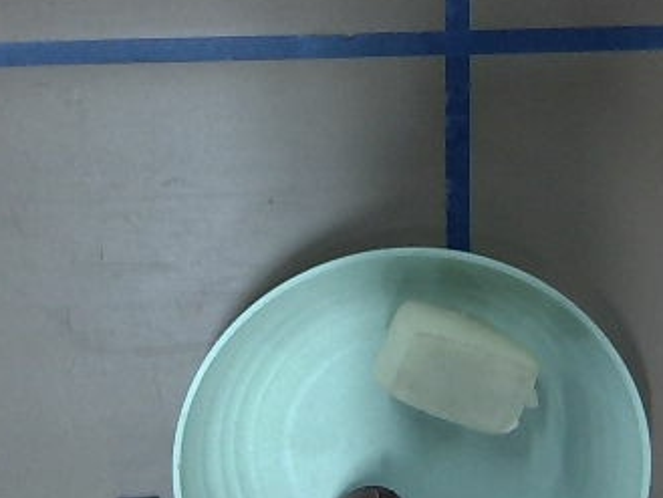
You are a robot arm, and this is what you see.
Q1. Please tell me the depth of the point at (x=395, y=400) as seen from the camera.
a. 158 millimetres b. 256 millimetres c. 415 millimetres
A1. c

Q2. distance camera the point at (x=522, y=363)
a. 368 millimetres b. 713 millimetres
A2. a

Q3. So how far away from us is the point at (x=218, y=115) in this picture?
a. 384 millimetres b. 781 millimetres
A3. a

Q4. Compute the norm of the vector from the point at (x=522, y=363) to the point at (x=545, y=210).
a. 67 millimetres b. 36 millimetres
A4. a

Q5. Could you estimate how far the point at (x=258, y=392) is from the camera?
a. 413 millimetres b. 233 millimetres c. 132 millimetres d. 74 millimetres
A5. a

Q6. Looking at this photo, what's the depth of the point at (x=508, y=27)?
a. 239 millimetres b. 886 millimetres c. 370 millimetres d. 572 millimetres
A6. c

Q7. What distance is the point at (x=545, y=210) from the camera at?
a. 1509 millimetres b. 391 millimetres c. 613 millimetres d. 962 millimetres
A7. b

